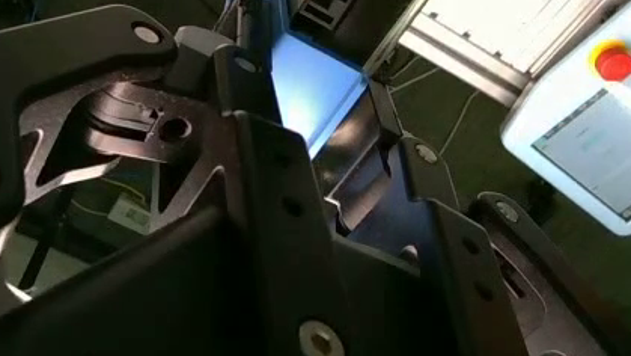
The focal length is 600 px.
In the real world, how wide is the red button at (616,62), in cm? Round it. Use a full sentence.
The real width of the red button at (616,62) is roughly 3 cm.
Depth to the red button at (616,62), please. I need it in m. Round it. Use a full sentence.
In this image, the depth of the red button at (616,62) is roughly 0.52 m.
